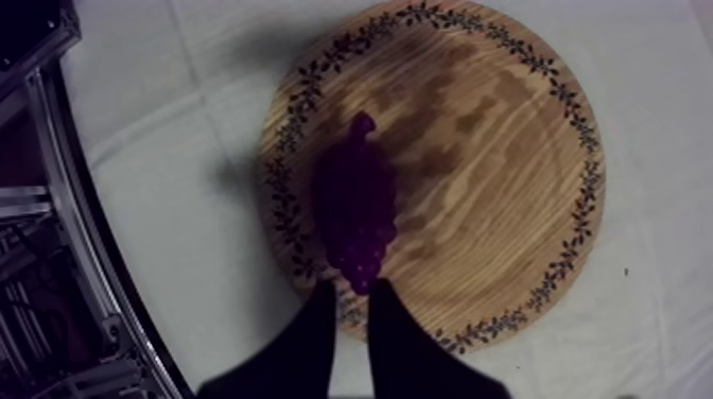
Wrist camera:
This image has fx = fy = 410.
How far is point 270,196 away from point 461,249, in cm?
About 16.1 cm.

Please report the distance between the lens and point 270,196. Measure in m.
0.318 m or so.

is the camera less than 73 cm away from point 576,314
yes

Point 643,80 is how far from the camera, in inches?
Somewhere near 13.4 in.

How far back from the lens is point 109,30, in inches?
11.9 in.

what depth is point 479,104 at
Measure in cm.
The depth is 33.1 cm.

